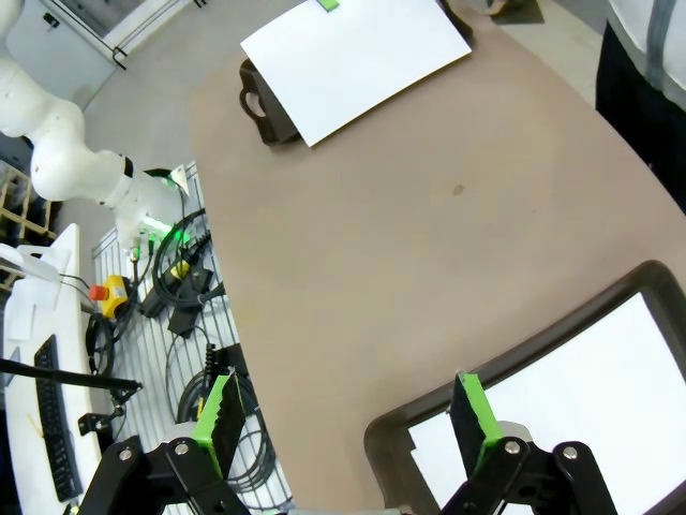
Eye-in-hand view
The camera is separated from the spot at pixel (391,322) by 18in.
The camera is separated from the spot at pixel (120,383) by 24in.
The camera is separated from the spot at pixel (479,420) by 4in.
